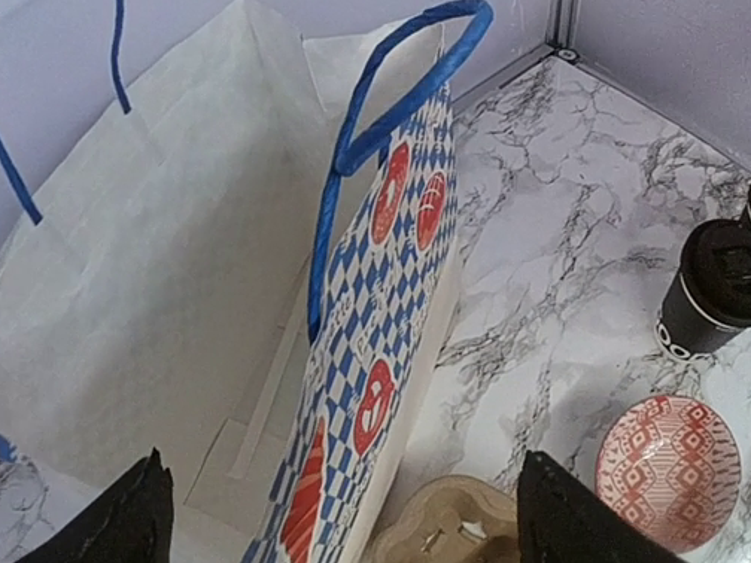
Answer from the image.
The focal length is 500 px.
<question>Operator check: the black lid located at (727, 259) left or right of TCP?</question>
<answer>Right</answer>
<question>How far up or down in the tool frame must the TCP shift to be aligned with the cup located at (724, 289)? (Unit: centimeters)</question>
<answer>Down by 6.6 cm</answer>
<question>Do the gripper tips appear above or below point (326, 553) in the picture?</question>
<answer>Above</answer>
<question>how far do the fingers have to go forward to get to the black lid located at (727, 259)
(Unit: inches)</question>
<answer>Roughly 7.3 in</answer>
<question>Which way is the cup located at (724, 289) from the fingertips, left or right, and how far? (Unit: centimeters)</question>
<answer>Right by 26.1 cm</answer>
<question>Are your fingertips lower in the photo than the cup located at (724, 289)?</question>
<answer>Yes</answer>
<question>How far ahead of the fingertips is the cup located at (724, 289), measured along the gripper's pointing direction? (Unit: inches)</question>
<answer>Roughly 6.5 in</answer>
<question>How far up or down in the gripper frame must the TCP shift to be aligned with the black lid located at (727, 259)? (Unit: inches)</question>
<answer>Down by 2.1 in</answer>
